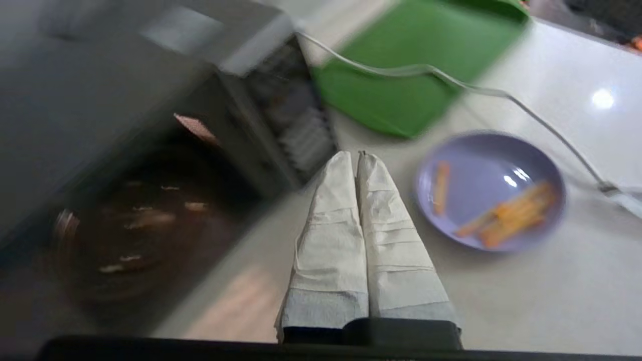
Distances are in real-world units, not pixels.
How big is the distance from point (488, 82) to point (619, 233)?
11.98 inches

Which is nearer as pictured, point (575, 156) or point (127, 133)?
point (127, 133)

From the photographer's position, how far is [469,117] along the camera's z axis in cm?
55.1

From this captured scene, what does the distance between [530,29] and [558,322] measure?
51.6 cm

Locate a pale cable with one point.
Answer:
[482, 90]

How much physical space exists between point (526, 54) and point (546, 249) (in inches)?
14.32

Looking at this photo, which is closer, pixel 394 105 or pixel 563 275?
pixel 563 275

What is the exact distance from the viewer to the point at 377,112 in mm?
592

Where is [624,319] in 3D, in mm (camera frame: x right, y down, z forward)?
(342, 157, 366)

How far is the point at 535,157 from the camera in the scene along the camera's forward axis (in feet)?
1.542

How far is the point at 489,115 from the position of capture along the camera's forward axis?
21.43 inches

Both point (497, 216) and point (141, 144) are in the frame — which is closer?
point (141, 144)

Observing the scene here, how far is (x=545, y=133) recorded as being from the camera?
504mm

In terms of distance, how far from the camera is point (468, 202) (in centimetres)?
48.1

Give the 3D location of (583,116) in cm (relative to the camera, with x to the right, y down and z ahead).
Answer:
(40.7, -10.2, 50.1)

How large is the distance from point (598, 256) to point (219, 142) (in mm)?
487

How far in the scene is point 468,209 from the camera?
47.6 cm

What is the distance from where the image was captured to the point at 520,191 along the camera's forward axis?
46.9cm
